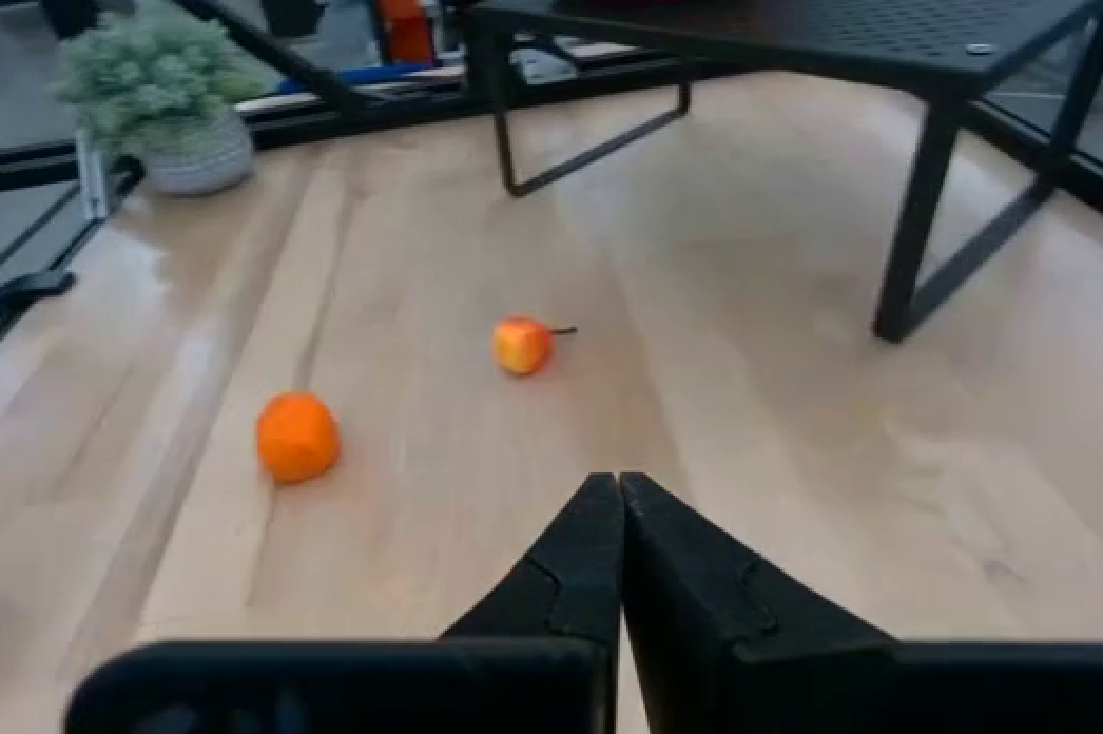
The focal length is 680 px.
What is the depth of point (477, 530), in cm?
29.2
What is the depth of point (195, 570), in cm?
29.3
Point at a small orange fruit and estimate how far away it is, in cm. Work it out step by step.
Pixel: (298, 429)
Edges: (297, 393), (297, 481)
Apparent size = 481 − 393 = 88 px
True size ≈ 4.2 cm
Depth = focal length × true size / apparent size = 680 × 4.2 / 88 = 32.5 cm
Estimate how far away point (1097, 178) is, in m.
0.417
